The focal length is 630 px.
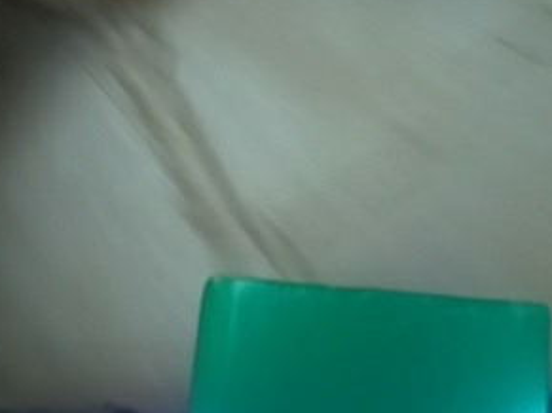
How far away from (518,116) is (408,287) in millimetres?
34

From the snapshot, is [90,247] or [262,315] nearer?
[262,315]

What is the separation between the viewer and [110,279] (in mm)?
96

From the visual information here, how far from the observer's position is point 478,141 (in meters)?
0.100

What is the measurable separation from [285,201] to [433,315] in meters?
0.037

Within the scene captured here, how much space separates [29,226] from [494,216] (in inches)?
2.85

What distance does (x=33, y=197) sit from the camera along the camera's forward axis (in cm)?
9.6

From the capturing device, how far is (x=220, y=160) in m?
0.099

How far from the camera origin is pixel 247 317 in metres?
0.069

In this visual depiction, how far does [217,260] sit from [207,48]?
0.033 metres

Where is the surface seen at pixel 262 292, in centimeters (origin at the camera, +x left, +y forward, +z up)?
(0.2, 6.9, -0.9)

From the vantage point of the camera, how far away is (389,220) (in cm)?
9.9

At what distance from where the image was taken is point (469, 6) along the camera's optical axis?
4.01 inches

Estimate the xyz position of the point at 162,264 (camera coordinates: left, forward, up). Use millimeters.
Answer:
(17, 96, -9)

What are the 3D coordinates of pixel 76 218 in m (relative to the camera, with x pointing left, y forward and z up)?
(0.030, 0.096, -0.002)

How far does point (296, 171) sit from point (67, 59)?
0.039 meters

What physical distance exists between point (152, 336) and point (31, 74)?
0.044 m

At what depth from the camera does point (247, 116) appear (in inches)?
3.91

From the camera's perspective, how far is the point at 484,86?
0.331 ft
